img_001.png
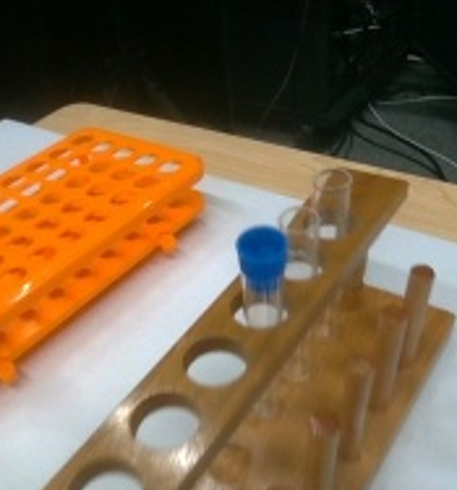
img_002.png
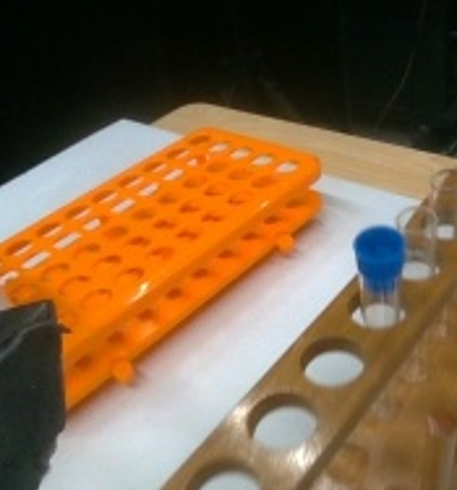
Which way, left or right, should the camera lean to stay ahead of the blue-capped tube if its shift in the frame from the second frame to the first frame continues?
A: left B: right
A: left
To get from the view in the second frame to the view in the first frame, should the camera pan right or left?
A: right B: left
A: right
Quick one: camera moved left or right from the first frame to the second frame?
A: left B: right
A: left
